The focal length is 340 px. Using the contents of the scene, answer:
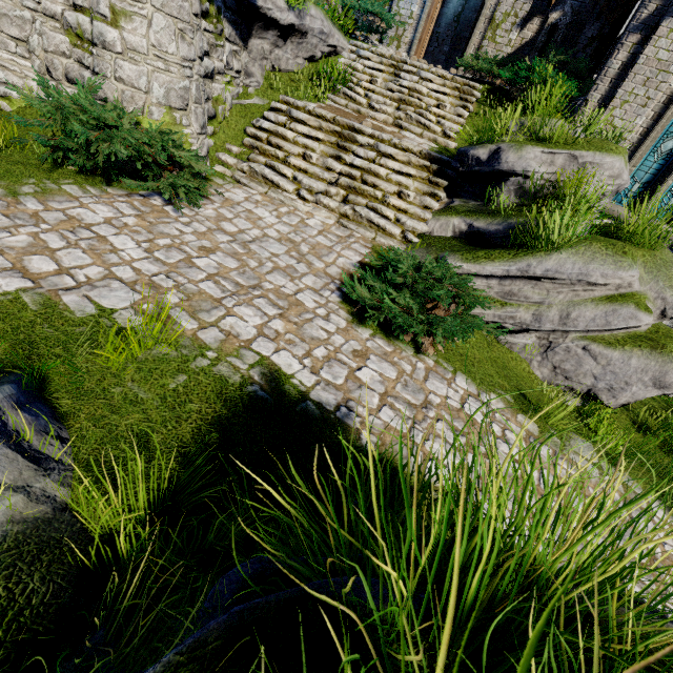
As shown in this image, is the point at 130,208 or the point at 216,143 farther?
the point at 216,143

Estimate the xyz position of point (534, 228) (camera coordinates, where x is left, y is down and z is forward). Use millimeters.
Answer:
(-3334, -1813, 5660)

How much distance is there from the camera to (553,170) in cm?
642

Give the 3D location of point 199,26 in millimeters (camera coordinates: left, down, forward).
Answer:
(2506, -5655, 6145)

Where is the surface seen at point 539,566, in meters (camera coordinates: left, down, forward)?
(-0.75, 0.85, 1.24)

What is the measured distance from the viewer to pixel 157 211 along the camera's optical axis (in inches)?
210

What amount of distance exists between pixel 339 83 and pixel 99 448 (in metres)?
11.3

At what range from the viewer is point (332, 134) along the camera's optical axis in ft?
26.8

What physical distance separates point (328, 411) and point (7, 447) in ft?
7.85

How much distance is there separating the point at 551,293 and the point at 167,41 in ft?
25.0

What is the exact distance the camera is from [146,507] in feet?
7.11

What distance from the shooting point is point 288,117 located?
8406 mm

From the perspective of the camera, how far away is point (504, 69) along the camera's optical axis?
10.7 m

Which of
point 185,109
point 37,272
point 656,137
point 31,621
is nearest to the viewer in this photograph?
point 31,621

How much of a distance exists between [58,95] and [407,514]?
6.68m

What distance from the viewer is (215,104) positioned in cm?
749

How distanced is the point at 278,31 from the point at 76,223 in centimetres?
762

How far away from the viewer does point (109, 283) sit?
377cm

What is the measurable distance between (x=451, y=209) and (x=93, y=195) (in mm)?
6536

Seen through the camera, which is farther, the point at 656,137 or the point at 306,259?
the point at 656,137

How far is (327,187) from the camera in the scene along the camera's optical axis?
24.0ft

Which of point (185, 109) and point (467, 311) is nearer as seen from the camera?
point (467, 311)

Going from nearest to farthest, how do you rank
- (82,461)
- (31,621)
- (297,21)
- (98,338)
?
(31,621), (82,461), (98,338), (297,21)
